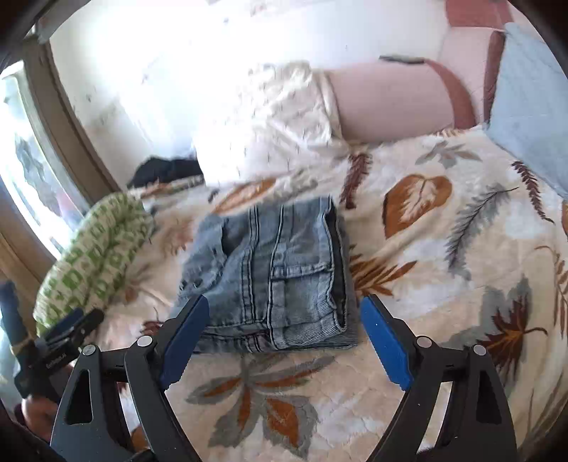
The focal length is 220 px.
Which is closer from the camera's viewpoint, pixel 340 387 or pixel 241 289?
pixel 340 387

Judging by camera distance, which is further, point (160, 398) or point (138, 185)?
point (138, 185)

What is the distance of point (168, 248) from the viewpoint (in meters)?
0.434

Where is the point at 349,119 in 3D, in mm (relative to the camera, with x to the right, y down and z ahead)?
(166, -292, 466)

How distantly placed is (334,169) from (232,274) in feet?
1.052

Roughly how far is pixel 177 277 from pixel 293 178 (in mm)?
302

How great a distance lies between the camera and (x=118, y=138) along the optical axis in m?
0.850

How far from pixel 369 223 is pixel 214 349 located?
25.4 centimetres

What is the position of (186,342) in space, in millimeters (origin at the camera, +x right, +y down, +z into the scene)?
(-41, 45, 78)

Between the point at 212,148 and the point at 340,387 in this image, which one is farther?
the point at 212,148

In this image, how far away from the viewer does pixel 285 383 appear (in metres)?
0.174

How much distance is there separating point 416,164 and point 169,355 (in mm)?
456

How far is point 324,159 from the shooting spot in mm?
459

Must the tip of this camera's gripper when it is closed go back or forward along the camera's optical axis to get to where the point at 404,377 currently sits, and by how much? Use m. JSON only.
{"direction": "back", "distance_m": 0.073}

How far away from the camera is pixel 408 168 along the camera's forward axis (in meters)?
0.347

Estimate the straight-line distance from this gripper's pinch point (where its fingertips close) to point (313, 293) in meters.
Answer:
0.073

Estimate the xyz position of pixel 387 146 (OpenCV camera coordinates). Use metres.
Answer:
(0.247, -0.213, 0.440)

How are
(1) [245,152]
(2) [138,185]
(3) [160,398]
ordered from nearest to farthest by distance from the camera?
(3) [160,398]
(1) [245,152]
(2) [138,185]

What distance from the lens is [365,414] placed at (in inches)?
4.99

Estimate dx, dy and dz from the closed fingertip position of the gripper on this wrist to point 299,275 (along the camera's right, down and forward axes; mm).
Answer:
(16, 0, 77)

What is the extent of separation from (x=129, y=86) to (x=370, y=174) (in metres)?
1.108

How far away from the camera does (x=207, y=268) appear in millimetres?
261

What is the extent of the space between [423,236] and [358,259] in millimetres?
93

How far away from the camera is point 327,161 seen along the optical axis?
1.515 ft

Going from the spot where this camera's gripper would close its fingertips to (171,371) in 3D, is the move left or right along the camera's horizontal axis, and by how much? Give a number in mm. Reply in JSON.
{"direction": "left", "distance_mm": 42}

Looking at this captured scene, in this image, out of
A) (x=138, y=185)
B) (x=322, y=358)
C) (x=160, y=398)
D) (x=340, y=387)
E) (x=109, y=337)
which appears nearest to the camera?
(x=160, y=398)

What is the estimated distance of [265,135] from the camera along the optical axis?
1.462 feet
